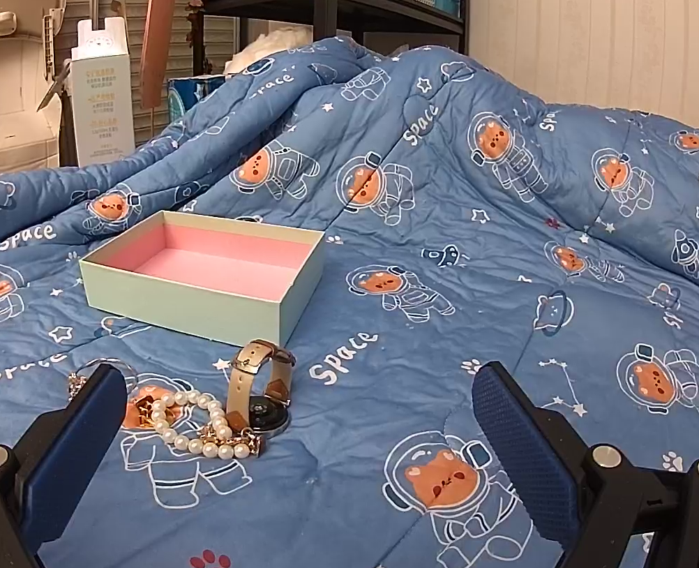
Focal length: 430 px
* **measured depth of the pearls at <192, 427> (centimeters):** 25.6
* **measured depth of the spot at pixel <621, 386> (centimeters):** 30.9
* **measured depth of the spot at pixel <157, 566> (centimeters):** 15.7
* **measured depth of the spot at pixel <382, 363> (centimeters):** 33.5
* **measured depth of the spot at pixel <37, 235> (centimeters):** 39.8
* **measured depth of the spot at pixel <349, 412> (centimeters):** 28.4
